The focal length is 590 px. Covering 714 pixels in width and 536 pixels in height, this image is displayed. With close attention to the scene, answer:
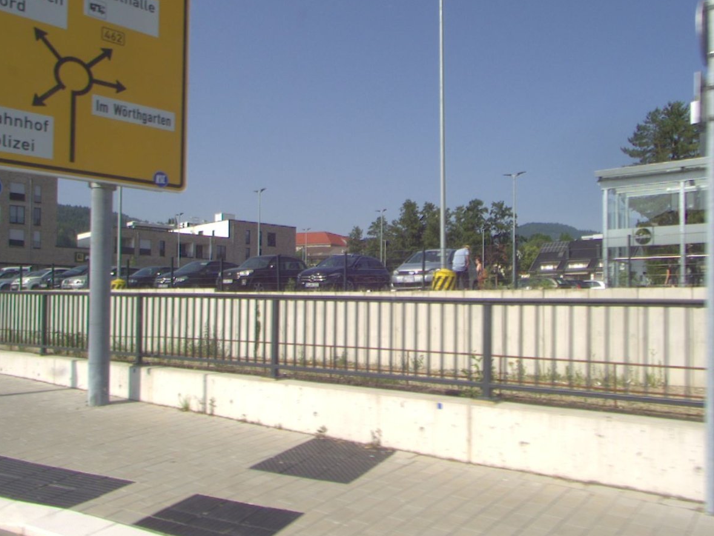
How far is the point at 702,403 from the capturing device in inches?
393

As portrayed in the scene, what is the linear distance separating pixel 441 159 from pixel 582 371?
6.49 m

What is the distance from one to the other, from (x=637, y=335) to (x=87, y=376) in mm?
10463

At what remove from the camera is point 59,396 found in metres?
7.46

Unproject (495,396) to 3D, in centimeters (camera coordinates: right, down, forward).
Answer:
(242, 215, 1032)

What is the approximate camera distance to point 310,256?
17.7 metres

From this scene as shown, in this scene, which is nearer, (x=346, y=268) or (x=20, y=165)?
(x=20, y=165)

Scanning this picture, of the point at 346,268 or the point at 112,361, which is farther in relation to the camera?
the point at 346,268

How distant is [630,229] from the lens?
49.4 feet

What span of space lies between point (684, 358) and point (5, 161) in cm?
1202

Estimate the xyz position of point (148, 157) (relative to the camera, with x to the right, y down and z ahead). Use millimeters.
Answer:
(-2610, -1327, 7491)

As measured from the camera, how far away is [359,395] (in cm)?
1250

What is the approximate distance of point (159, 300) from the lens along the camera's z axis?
2148cm

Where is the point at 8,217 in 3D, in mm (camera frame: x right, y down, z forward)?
(-5816, -810, 9942)

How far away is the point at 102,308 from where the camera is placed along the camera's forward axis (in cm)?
2321

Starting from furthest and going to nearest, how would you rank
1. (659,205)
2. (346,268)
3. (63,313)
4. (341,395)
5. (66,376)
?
(659,205) > (63,313) > (346,268) > (341,395) > (66,376)

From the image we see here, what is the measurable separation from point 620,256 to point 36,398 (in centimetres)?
1119

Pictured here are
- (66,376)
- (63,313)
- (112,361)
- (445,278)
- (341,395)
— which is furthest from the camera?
(63,313)

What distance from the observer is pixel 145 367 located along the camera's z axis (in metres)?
16.8

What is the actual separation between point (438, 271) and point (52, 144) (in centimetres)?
1074

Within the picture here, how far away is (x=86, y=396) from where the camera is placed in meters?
7.50

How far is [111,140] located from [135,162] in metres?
0.38

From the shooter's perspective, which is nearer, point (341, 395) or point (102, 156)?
point (102, 156)
